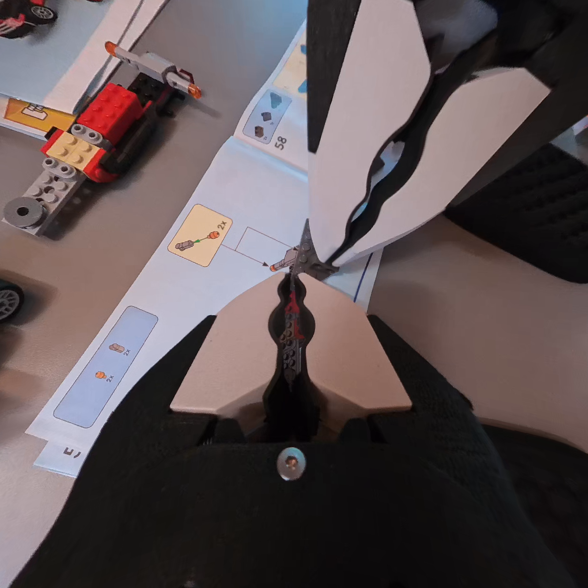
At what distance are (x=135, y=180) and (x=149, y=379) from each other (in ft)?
0.445

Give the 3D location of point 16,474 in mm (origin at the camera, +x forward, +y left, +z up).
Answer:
(102, 115, -75)

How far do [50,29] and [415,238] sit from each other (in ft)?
0.952

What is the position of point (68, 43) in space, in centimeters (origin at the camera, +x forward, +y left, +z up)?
(16.6, 15.2, 16.8)

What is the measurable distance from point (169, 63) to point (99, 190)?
95 mm

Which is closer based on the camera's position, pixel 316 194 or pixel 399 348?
pixel 399 348

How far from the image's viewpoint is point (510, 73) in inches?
2.79

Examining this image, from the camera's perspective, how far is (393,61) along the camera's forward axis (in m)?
0.071

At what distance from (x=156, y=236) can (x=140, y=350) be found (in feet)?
0.213

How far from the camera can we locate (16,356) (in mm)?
114

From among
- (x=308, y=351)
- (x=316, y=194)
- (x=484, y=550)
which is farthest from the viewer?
(x=316, y=194)

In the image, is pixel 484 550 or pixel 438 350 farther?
pixel 438 350

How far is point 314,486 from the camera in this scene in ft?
0.152

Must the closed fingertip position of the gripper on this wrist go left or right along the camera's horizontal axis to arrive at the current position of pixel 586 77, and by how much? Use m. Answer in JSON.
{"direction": "right", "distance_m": 0.084}

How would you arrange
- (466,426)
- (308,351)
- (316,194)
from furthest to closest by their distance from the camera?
(316,194) → (308,351) → (466,426)

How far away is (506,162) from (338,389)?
3.84 inches

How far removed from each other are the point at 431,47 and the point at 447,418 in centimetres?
11.5

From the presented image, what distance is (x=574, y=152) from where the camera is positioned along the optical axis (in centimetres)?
26.3

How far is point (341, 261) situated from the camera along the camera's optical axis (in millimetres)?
128

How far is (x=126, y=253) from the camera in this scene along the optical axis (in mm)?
138

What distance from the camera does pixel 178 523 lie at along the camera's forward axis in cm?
4.2

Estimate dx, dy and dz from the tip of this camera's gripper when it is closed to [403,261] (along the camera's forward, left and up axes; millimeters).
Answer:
(33, -79, 14)

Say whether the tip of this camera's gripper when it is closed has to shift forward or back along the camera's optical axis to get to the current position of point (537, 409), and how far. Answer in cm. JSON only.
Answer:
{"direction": "forward", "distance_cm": 2.1}

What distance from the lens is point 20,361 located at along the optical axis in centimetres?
11.3

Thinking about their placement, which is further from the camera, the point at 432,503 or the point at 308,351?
the point at 308,351

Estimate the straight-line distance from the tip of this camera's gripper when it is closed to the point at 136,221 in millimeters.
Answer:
97

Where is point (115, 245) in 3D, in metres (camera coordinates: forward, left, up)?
(0.138, 0.100, 0.027)
